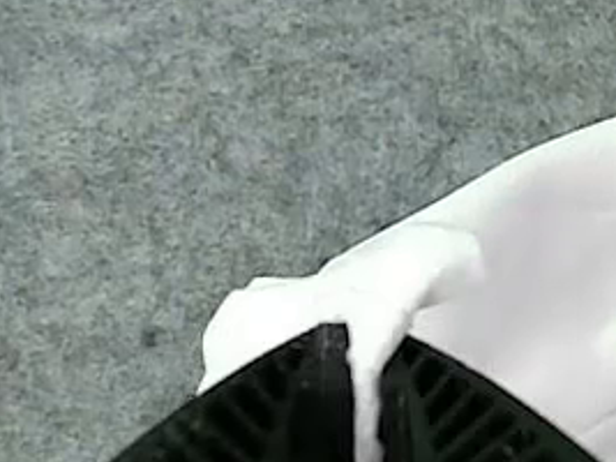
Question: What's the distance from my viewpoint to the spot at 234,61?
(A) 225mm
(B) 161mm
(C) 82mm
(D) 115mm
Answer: (A) 225mm

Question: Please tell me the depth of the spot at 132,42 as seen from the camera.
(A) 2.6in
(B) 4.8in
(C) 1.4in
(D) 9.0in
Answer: (D) 9.0in

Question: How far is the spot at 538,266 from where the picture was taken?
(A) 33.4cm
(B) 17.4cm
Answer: (B) 17.4cm

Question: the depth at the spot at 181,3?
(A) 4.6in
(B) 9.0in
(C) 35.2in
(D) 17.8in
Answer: (B) 9.0in

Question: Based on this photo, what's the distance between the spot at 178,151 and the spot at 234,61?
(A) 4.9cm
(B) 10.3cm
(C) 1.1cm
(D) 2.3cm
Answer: (D) 2.3cm

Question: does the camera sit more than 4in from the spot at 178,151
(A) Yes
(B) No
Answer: (A) Yes

